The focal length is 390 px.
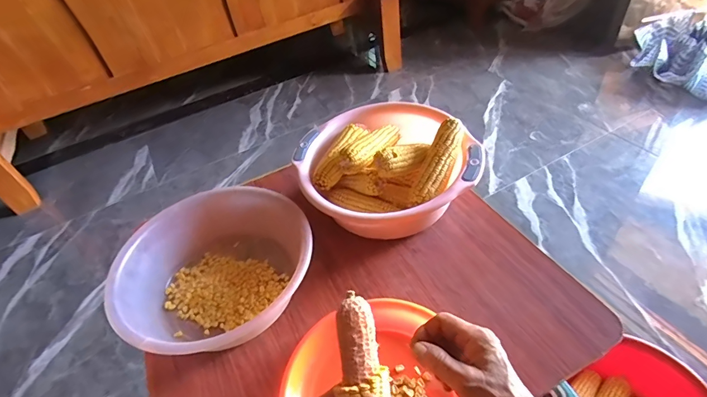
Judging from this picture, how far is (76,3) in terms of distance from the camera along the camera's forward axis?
129.0 cm

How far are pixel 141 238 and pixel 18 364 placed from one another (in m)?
0.793

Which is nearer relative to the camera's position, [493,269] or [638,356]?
[493,269]

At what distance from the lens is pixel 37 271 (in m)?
1.278

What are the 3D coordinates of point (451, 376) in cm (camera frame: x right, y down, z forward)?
(8.4, 15.2, 33.1)

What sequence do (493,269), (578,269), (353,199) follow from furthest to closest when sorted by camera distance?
1. (578,269)
2. (353,199)
3. (493,269)

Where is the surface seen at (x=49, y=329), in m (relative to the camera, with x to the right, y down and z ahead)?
(-0.874, 0.376, 1.114)

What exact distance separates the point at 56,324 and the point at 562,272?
4.325ft

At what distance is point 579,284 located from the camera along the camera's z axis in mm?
550

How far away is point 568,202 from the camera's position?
4.611 feet

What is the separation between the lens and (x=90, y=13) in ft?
4.374

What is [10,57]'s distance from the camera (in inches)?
51.89

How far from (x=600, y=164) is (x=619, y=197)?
0.744ft

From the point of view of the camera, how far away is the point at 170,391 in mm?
497

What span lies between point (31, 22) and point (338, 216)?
4.581 feet

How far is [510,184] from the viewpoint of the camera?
1.463m

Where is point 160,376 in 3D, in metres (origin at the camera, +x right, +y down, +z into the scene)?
(-0.256, 0.236, 0.515)

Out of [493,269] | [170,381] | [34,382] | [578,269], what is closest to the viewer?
[170,381]

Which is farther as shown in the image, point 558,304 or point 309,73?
point 309,73

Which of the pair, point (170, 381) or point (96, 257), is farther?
point (96, 257)

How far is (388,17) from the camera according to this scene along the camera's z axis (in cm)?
195.7

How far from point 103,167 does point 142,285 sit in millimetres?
1346

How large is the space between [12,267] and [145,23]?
97.6cm
